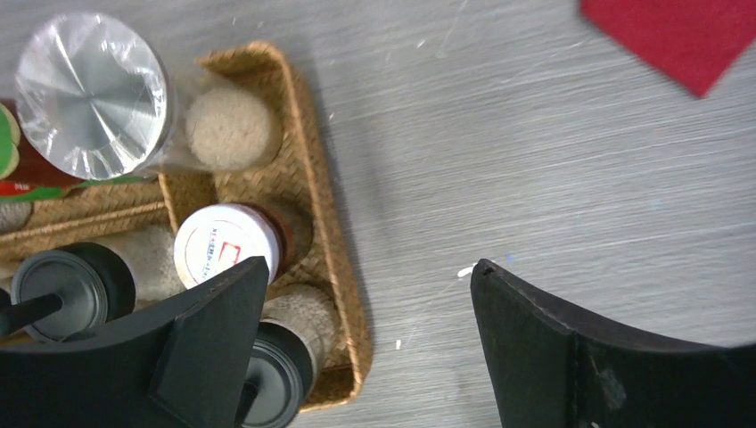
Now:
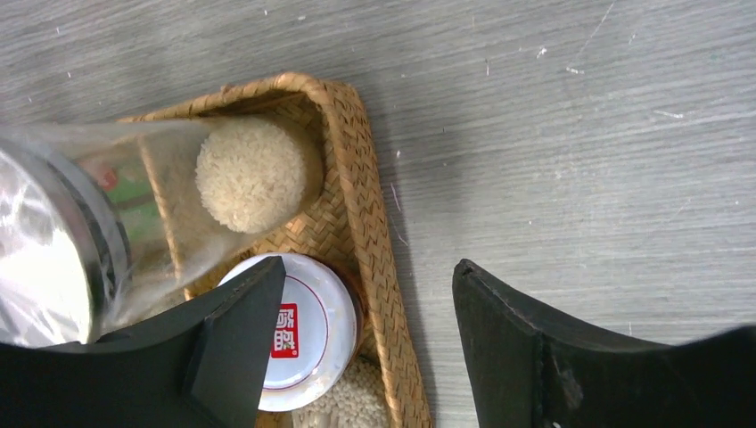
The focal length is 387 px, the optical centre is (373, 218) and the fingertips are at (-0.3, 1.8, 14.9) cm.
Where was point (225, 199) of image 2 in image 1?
[210, 145]
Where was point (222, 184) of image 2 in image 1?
[208, 133]
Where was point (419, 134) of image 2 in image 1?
[346, 101]
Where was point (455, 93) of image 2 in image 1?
[368, 71]
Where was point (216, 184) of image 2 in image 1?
[203, 133]
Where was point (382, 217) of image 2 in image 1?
[325, 167]
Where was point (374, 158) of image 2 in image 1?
[315, 121]
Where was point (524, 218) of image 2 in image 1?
[421, 156]
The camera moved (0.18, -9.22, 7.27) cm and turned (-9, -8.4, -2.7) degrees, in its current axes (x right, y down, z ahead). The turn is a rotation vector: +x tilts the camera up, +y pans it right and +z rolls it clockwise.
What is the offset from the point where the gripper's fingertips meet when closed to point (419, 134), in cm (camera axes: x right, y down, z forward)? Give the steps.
Same point in image 1: (346, 101)
Lens distortion: small
With the camera's turn undone = (346, 101) rotated by (9, 8.4, 2.7) degrees = (410, 31)
Parallax in y = 31 − 134 = -103 px
Pixels from centre = 31 − 218 = -187 px
Depth = (focal length × move down − pixels from centre × move ahead) ÷ parallax = (387 × (-9.22) − (-187) × 7.27) ÷ (-103) = (-3568.14 − (-1359.49)) ÷ (-103) = -2208.65 ÷ (-103) = 21.4 cm
Right of the camera = (x − centre x) × depth ÷ focal length = (419 − 373) × 21.4 ÷ 387 = 2.5 cm
Down from the camera = (y − centre y) × depth ÷ focal length = (134 − 218) × 21.4 ÷ 387 = -4.6 cm
Offset = (right, down, depth) − fingertips = (2.5, -4.6, 21.4) − (-0.3, 1.8, 14.9) = (2.8, -6.4, 6.5) cm
Would closing now pinch that exact spot? no
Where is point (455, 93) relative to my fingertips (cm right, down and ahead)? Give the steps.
Same point in image 1: (368, 71)
Lens distortion: small
With the camera's turn undone = (368, 71) rotated by (9, 8.4, 2.7) degrees = (436, -4)
Parallax in y = -4 − 93 = -97 px
Pixels from centre = -4 − 218 = -222 px
Depth = (focal length × move down − pixels from centre × move ahead) ÷ parallax = (387 × (-9.22) − (-222) × 7.27) ÷ (-97) = (-3568.14 − (-1613.94)) ÷ (-97) = -1954.2 ÷ (-97) = 20.1 cm
Right of the camera = (x − centre x) × depth ÷ focal length = (455 − 373) × 20.1 ÷ 387 = 4.3 cm
Down from the camera = (y − centre y) × depth ÷ focal length = (93 − 218) × 20.1 ÷ 387 = -6.5 cm
Offset = (right, down, depth) − fingertips = (4.3, -6.5, 20.1) − (-0.3, 1.8, 14.9) = (4.6, -8.3, 5.2) cm
Would closing now pinch that exact spot? no
